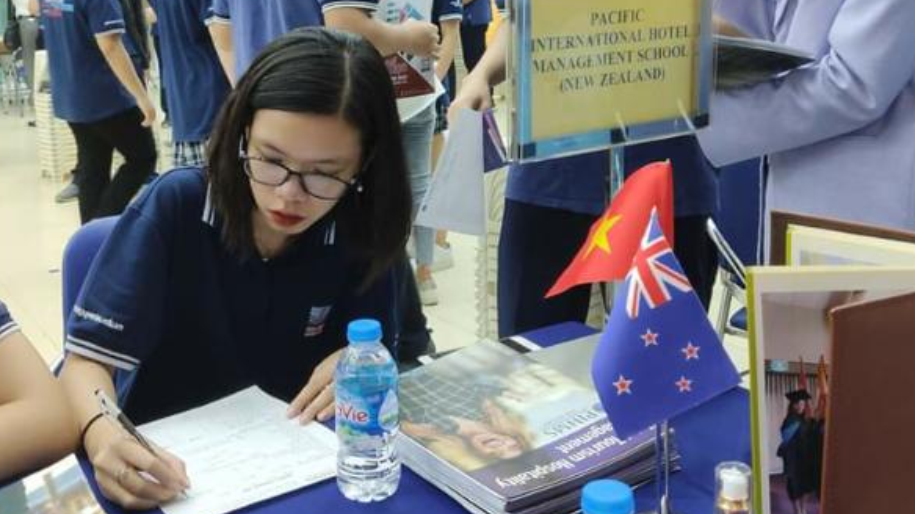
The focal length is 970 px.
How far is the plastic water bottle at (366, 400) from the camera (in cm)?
92.8
